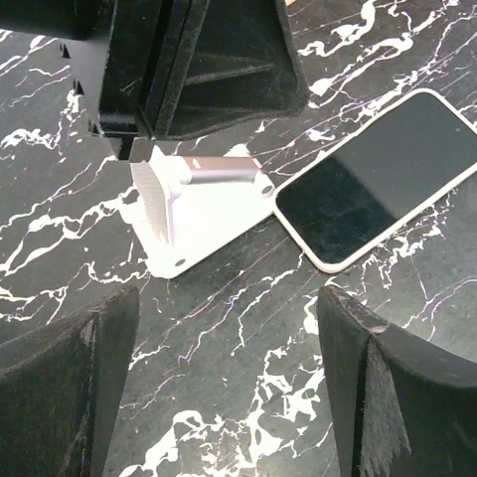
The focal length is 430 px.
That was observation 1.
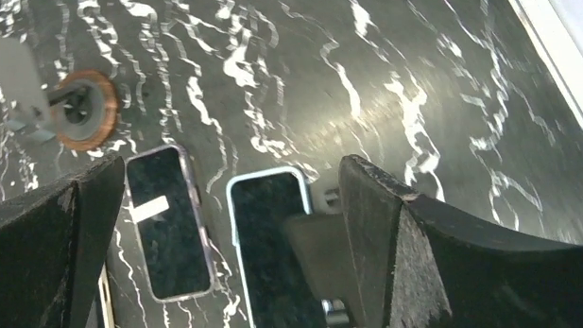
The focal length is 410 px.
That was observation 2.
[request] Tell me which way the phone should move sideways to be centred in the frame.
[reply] Right
